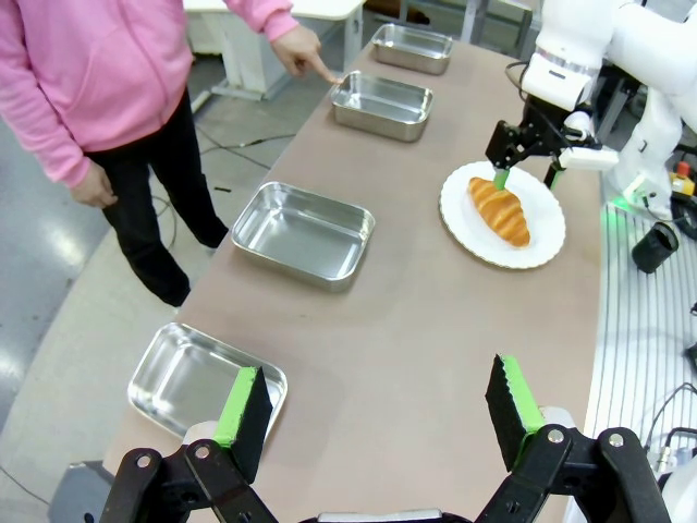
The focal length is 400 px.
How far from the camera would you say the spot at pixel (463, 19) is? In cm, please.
around 281.8 centimeters
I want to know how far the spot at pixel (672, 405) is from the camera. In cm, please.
around 59.0 centimeters
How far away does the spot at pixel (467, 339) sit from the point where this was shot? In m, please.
around 0.523 meters
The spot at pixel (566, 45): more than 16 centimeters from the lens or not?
yep
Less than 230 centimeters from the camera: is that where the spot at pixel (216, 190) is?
yep
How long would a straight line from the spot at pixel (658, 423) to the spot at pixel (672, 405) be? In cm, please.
around 6.2 centimeters
